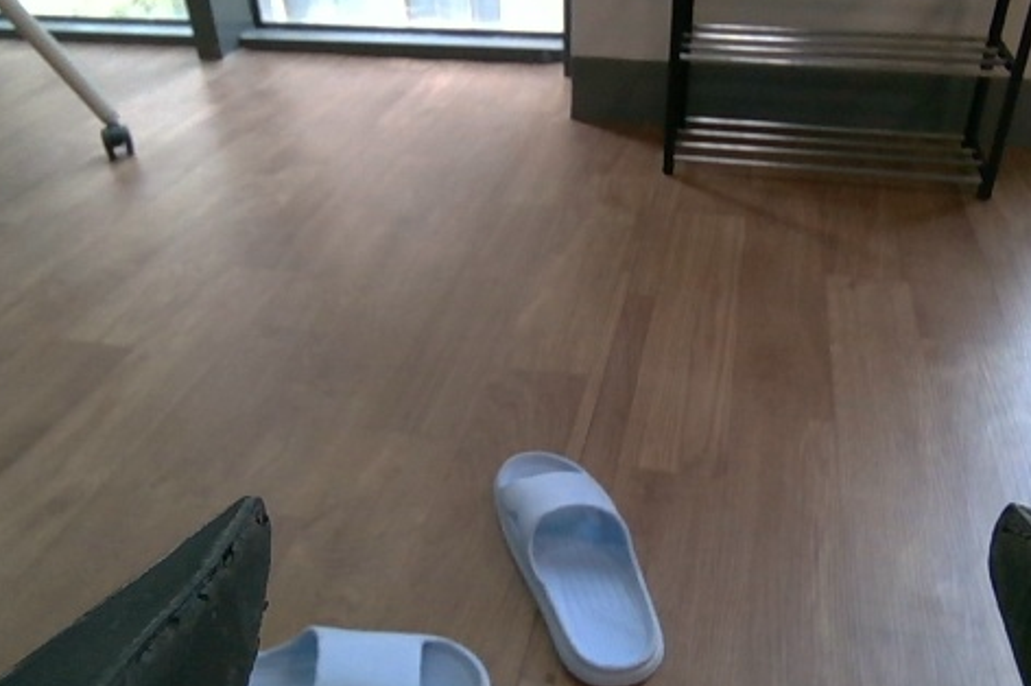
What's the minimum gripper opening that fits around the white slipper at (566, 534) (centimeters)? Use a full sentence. The white slipper at (566, 534) measures 9.2 cm across.
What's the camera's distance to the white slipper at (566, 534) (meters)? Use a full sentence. The white slipper at (566, 534) has a depth from the camera of 0.744 m.
